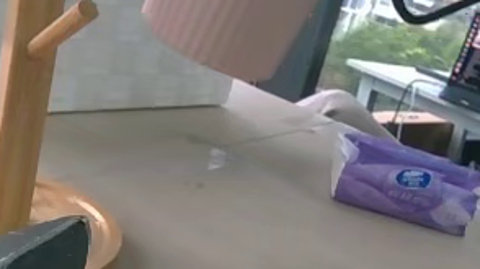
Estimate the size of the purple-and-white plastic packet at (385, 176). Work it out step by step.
True size ~ 12.6 cm
Opposite edges: (333, 161), (478, 203)
Apparent size = sqrt((478 - 333)**2 + (203 - 161)**2) = 151 px
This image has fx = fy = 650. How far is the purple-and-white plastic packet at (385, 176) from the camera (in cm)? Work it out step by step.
Distance = focal length * true size / apparent size = 650 * 12.6 / 151 = 54.2 cm
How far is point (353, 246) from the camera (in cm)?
47.6
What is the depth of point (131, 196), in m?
0.450
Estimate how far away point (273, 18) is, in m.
0.342
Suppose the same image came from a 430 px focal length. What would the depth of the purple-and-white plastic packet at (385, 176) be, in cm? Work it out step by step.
Distance = focal length * true size / apparent size = 430 * 12.6 / 151 = 35.9 cm
